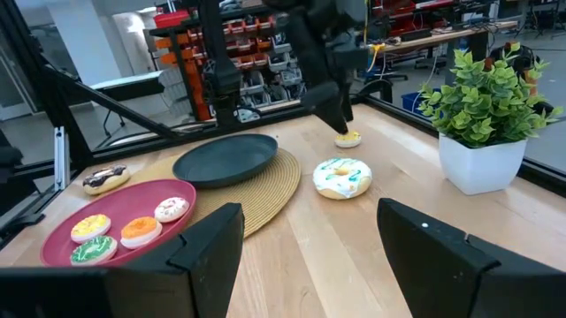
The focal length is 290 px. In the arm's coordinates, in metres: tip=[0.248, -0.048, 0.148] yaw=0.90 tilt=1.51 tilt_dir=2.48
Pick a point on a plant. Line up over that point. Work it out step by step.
Plant: pixel (480, 110)
Going straight down, the gripper lands: below the image
Gap right in the image ≈ 0.196 m
Gap up in the image ≈ 0.212 m
Image right, in the arm's axes = (cos(yaw), sin(yaw)) = (cos(0.90), sin(0.90)) = (0.622, 0.783)
Image up, in the arm's axes = (-sin(yaw), cos(yaw)) = (-0.783, 0.622)
Move = gap right · image right + gap up · image up = 0.196 · (0.622, 0.783) + 0.212 · (-0.783, 0.622) = (-0.044, 0.285) m
New position = tip + move = (0.248, -0.048) + (-0.044, 0.285) = (0.204, 0.237) m
Length of the move = √((-0.044)² + 0.285²) = 0.288 m
Already lined up (within 0.02 m)? 0.288 ≥ 0.02, so no
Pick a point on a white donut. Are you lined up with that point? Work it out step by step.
White donut: pixel (342, 173)
Going straight down, the gripper lands: below the image
Gap right in the image ≈ 0.049 m
Gap up in the image ≈ 0.262 m
Image right, in the arm's axes = (cos(yaw), sin(yaw)) = (cos(0.90), sin(0.90)) = (0.622, 0.783)
Image up, in the arm's axes = (-sin(yaw), cos(yaw)) = (-0.783, 0.622)
Move = gap right · image right + gap up · image up = 0.049 · (0.622, 0.783) + 0.262 · (-0.783, 0.622) = (-0.175, 0.201) m
New position = tip + move = (0.248, -0.048) + (-0.175, 0.201) = (0.073, 0.153) m
Length of the move = √((-0.175)² + 0.201²) = 0.267 m
Lined up (within 0.02 m)? 0.267 ≥ 0.02, so no
